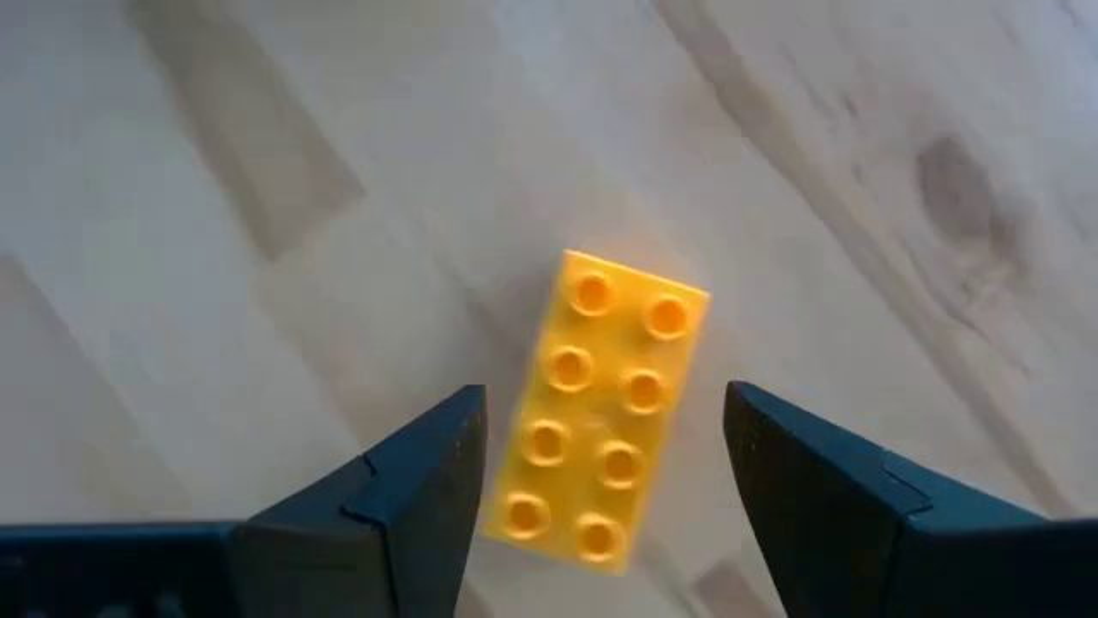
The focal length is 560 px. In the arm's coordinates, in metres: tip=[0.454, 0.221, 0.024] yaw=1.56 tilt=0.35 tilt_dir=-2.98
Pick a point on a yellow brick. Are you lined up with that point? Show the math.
Yellow brick: at (599, 371)
Going straight down, the gripper lands at: (612, 400)
Offset right in the image ≈ -0.003 m
Offset up in the image ≈ 0.006 m
Image right, in the arm's axes = (cos(yaw), sin(yaw)) = (cos(1.56), sin(1.56)) = (0.011, 1.000)
Image up, in the arm's axes = (-sin(yaw), cos(yaw)) = (-1.000, 0.011)
Move = offset right × image right + offset up × image up = -0.003 × (0.011, 1.000) + 0.006 × (-1.000, 0.011) = (-0.006, -0.003) m
New position = tip + move = (0.454, 0.221) + (-0.006, -0.003) = (0.448, 0.218) m
Length of the move = √((-0.006)² + (-0.003)²) = 0.007 m
Lined up (within 0.02 m)? 0.007 < 0.02, so yes
